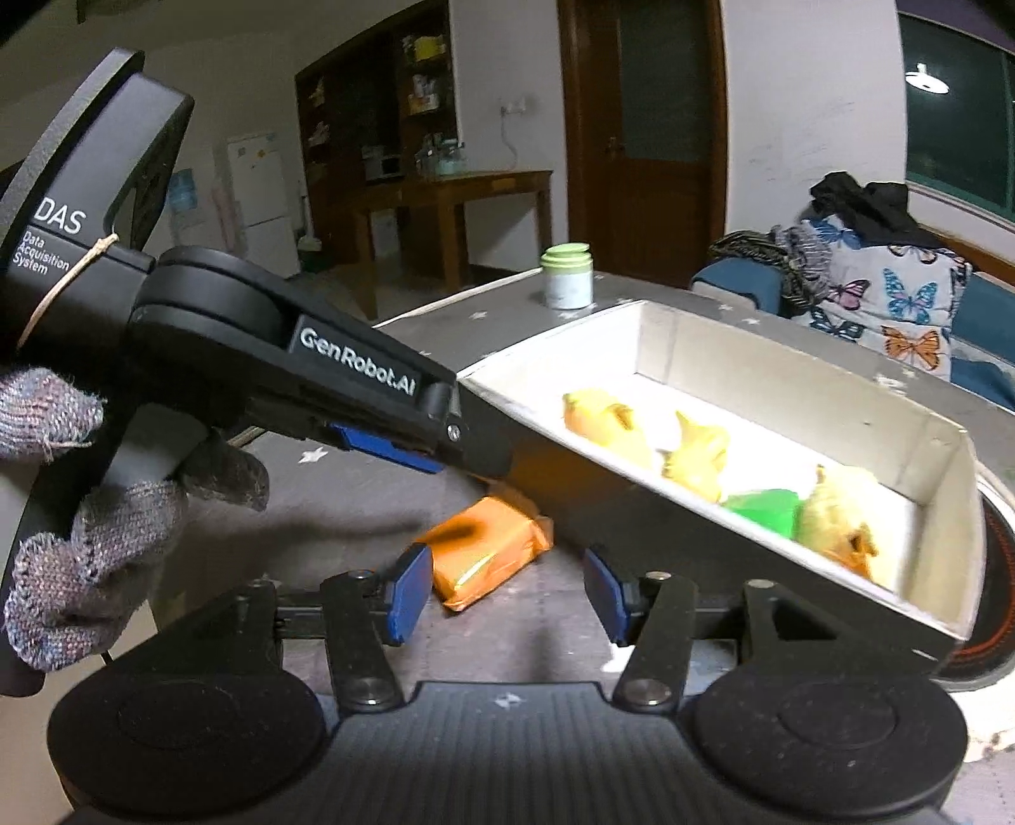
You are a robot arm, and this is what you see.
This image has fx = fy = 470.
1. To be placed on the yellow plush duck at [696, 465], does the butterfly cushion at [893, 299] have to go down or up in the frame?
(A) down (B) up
A
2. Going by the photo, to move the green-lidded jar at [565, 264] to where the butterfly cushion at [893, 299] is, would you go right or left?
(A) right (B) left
A
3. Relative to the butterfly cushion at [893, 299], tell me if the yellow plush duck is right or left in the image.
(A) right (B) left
B
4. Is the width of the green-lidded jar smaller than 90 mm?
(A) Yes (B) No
A
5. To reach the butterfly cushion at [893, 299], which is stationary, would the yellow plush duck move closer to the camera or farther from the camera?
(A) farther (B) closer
A
